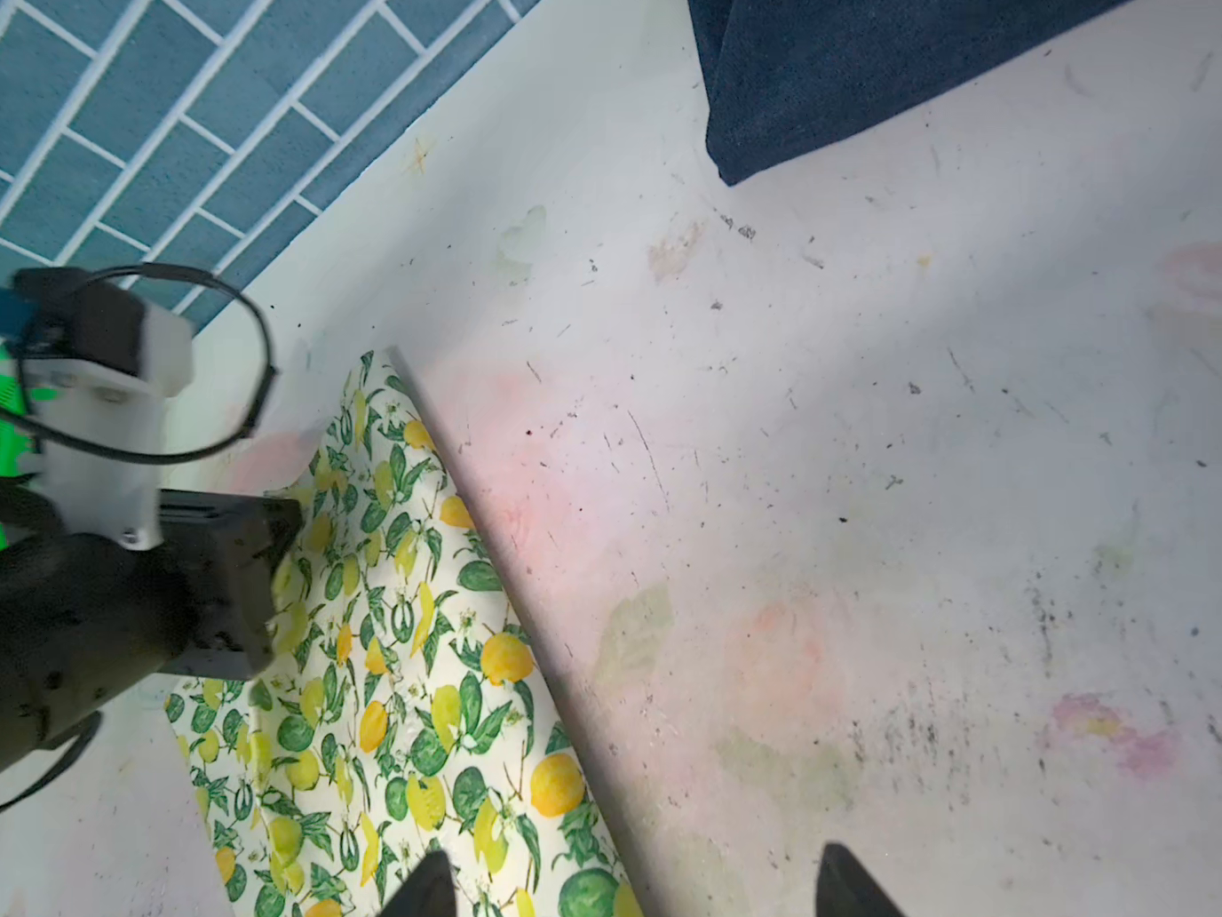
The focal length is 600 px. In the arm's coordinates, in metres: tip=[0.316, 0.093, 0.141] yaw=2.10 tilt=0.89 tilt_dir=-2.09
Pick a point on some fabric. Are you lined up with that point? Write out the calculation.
Fabric: at (389, 748)
Where the gripper would land if lowered straight down: (825, 785)
Error right in the picture ≈ -0.203 m
Error up in the picture ≈ 0.004 m
Picture right, in the arm's axes = (cos(yaw), sin(yaw)) = (cos(2.10), sin(2.10)) = (-0.505, 0.863)
Picture up, in the arm's axes = (-sin(yaw), cos(yaw)) = (-0.863, -0.505)
Move = error right × picture right + error up × picture up = -0.203 × (-0.505, 0.863) + 0.004 × (-0.863, -0.505) = (0.099, -0.177) m
New position = tip + move = (0.316, 0.093) + (0.099, -0.177) = (0.415, -0.084) m
Distance to move = √(0.099² + (-0.177)²) = 0.203 m
Lined up (within 0.02 m)? 0.203 ≥ 0.02, so no
